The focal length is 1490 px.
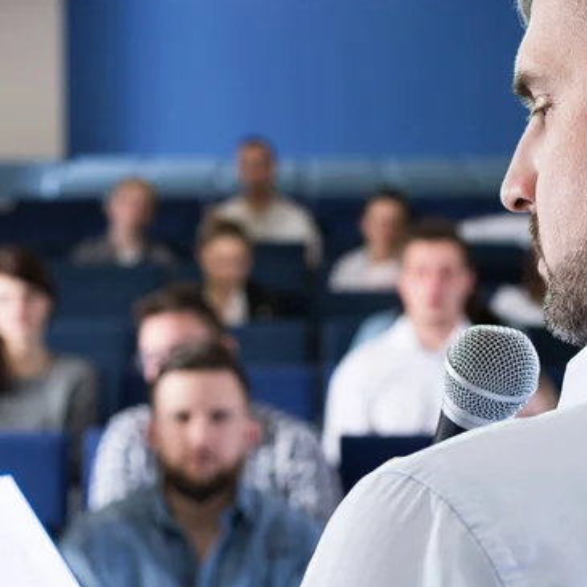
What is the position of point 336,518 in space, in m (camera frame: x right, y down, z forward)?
(0.02, 0.11, 0.71)

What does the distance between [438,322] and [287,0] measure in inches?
415

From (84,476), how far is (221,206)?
588 centimetres

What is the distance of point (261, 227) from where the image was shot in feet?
31.6

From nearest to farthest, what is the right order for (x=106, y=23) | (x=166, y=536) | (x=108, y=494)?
(x=166, y=536)
(x=108, y=494)
(x=106, y=23)

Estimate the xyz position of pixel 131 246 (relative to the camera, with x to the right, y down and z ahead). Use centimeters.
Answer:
(-94, -27, 870)

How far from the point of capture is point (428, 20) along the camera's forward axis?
15.3m

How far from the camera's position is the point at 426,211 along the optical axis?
10.9m

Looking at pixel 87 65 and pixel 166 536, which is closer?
pixel 166 536

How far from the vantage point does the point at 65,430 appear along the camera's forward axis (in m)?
5.39

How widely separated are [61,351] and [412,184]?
8.52 metres

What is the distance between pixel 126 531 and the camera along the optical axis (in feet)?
11.0

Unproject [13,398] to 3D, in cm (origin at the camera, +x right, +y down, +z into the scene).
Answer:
(-101, 38, 544)

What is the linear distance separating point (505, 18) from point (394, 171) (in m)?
2.07

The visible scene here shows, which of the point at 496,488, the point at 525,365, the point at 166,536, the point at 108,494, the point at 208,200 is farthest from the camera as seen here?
the point at 208,200

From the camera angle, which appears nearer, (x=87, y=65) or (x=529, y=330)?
(x=529, y=330)

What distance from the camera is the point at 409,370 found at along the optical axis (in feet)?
16.8

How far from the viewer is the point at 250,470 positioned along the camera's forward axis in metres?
4.10

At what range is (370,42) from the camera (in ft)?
50.0

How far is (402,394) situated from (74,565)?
1.98 metres

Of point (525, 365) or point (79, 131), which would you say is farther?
point (79, 131)

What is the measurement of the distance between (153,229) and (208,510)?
22.0 feet

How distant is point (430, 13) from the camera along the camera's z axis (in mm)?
15242
